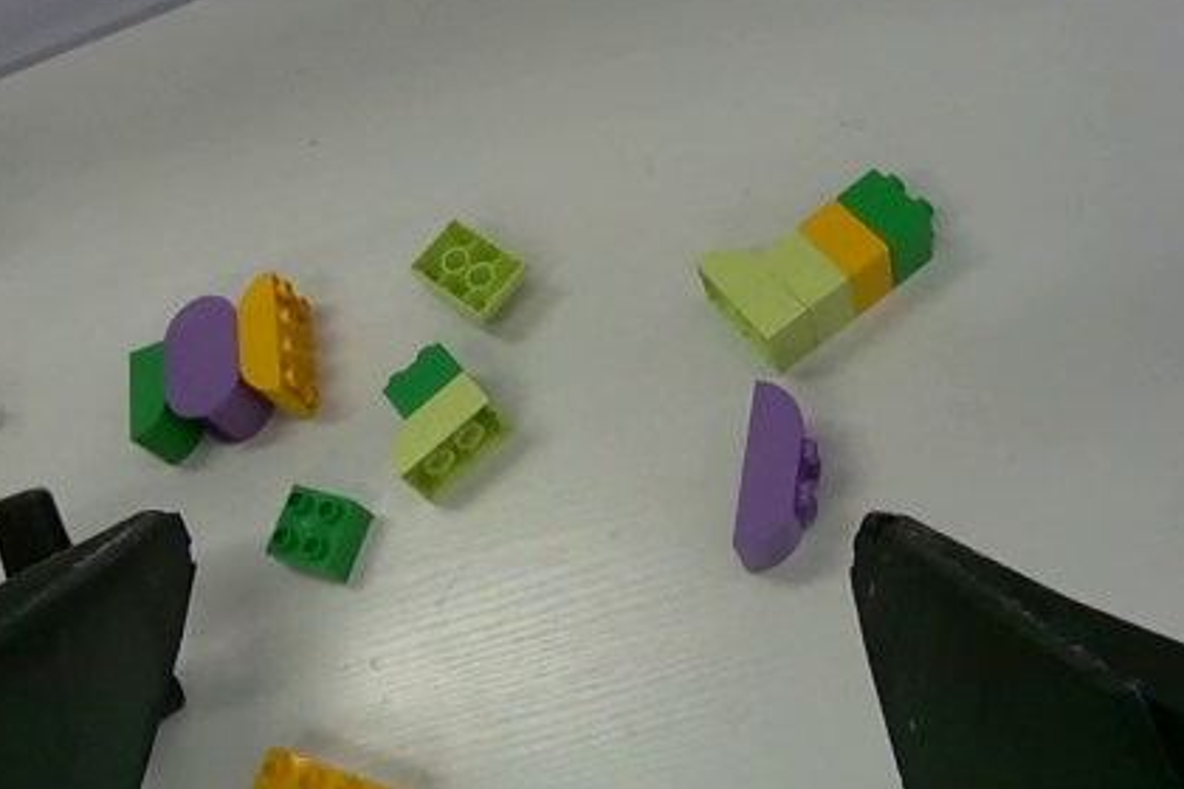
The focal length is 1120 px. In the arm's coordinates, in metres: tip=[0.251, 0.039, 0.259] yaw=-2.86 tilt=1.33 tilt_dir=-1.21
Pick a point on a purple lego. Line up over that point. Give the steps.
Purple lego: pixel (779, 491)
Spot straight below the gripper: (776, 777)
Gap right in the picture ≈ 0.014 m
Gap up in the picture ≈ 0.090 m
Picture right, in the arm's axes = (cos(yaw), sin(yaw)) = (cos(-2.86), sin(-2.86)) = (-0.961, -0.278)
Picture up, in the arm's axes = (-sin(yaw), cos(yaw)) = (0.278, -0.961)
Move = gap right × picture right + gap up × picture up = 0.014 × (-0.961, -0.278) + 0.090 × (0.278, -0.961) = (0.012, -0.090) m
Target = tip + move = (0.251, 0.039) + (0.012, -0.090) = (0.263, -0.051) m
Distance to move = √(0.012² + (-0.090)²) = 0.091 m
Lined up already (within 0.02 m)? 0.091 ≥ 0.02, so no
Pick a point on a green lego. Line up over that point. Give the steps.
Green lego: pixel (319, 528)
Spot straight below the gripper: (776, 777)
Gap right in the picture ≈ -0.171 m
Gap up in the picture ≈ 0.101 m
Picture right, in the arm's axes = (cos(yaw), sin(yaw)) = (cos(-2.86), sin(-2.86)) = (-0.961, -0.278)
Picture up, in the arm's axes = (-sin(yaw), cos(yaw)) = (0.278, -0.961)
Move = gap right × picture right + gap up × picture up = -0.171 × (-0.961, -0.278) + 0.101 × (0.278, -0.961) = (0.192, -0.050) m
Target = tip + move = (0.251, 0.039) + (0.192, -0.050) = (0.443, -0.011) m
Distance to move = √(0.192² + (-0.050)²) = 0.198 m
Lined up already (within 0.02 m)? 0.198 ≥ 0.02, so no
